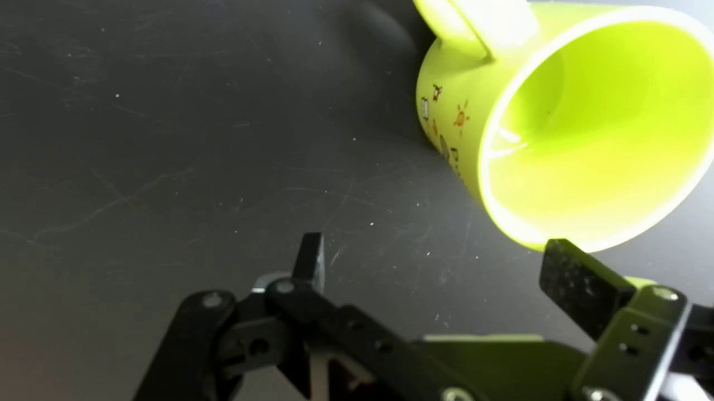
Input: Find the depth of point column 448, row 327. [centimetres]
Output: Looks like 29.9cm.
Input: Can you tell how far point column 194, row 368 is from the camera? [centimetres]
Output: Maybe 8.4cm.
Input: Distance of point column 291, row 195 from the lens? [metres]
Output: It's 0.239m away.
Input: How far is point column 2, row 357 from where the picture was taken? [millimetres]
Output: Looks like 274mm.
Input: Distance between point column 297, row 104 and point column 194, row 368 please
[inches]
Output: 6.2in or so.
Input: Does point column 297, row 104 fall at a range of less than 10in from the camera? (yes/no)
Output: Yes.
